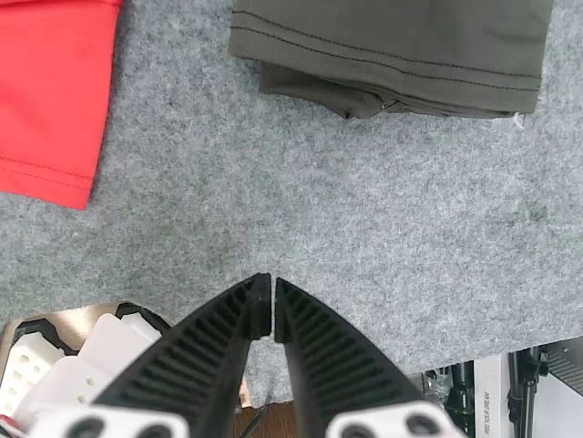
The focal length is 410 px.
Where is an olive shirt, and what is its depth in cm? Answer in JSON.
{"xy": [401, 46], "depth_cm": 20.5}
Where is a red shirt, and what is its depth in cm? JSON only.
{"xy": [46, 91], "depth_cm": 20.4}
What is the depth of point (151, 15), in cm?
20.4
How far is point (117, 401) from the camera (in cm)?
7.8
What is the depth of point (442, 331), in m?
0.283
